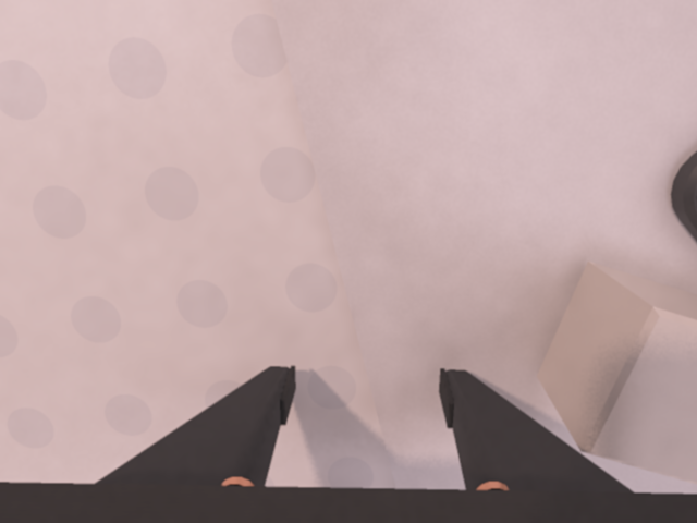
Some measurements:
camera-to-block near column 665, row 378 distance: 4 in
estimated 3D distance, the block near column 665, row 378 to pixel column 20, row 214: 6 in
pixel column 664, row 55 camera range: 4 in
pixel column 99, row 446 camera distance: 6 in
farther from viewpoint pixel column 693, row 425 vs pixel column 20, row 214: Pixel column 20, row 214
